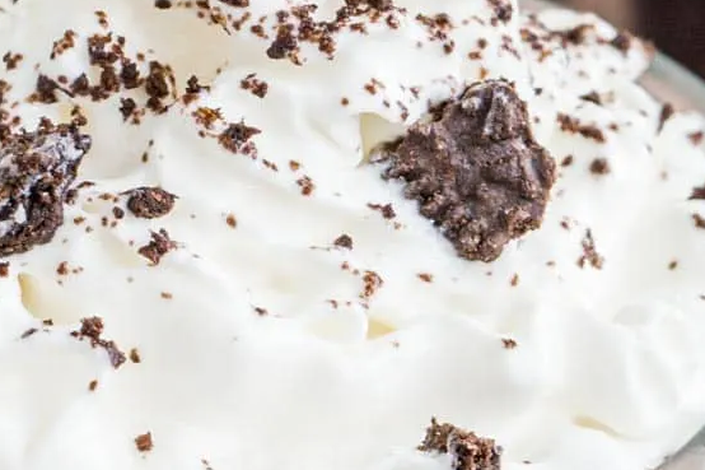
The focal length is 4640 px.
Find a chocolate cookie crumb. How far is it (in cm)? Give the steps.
Pixel: (476, 171)
Edges: (453, 102), (500, 251)
Span in pixels = √((500 - 453)² + (251 - 102)²) = 156 px
True span ≈ 1.1 cm
Depth = focal length × true span / span in pixels = 4640 × 1.1 / 156 = 32.7 cm
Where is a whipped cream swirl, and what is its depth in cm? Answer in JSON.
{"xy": [216, 242], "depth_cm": 31.6}
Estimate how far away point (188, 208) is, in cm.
31.7
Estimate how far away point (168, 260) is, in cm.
31.2
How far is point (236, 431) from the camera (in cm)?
30.6
